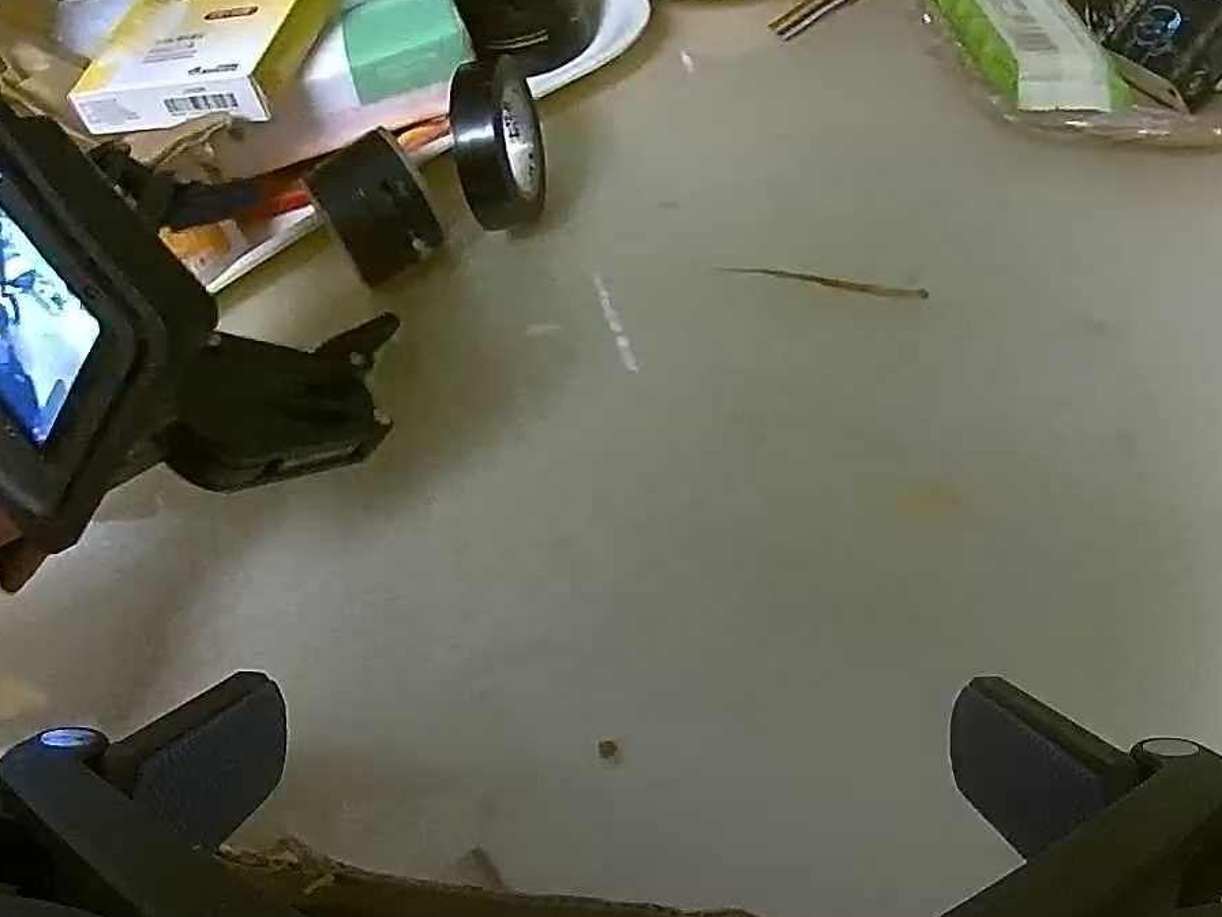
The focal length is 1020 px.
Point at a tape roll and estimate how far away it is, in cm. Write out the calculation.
Position in the image: (499, 143)
Opposite edges: (482, 62), (510, 232)
Span in pixels = sqrt((510 - 482)**2 + (232 - 62)**2) = 172 px
Physical span ~ 7.0 cm
Depth = focal length * physical span / span in pixels = 1020 * 7.0 / 172 = 41.5 cm
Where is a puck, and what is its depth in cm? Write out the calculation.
Position in the image: (377, 206)
Opposite edges: (336, 233), (421, 179)
Span in pixels = sqrt((421 - 336)**2 + (233 - 179)**2) = 101 px
Physical span ~ 4.0 cm
Depth = focal length * physical span / span in pixels = 1020 * 4.0 / 101 = 40.4 cm
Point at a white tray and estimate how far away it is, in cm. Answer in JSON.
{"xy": [610, 15], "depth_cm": 50.6}
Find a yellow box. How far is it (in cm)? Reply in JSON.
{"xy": [212, 37], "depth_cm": 42.1}
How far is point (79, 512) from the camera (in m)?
0.241
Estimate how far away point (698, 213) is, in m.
0.411
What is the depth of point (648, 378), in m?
0.362
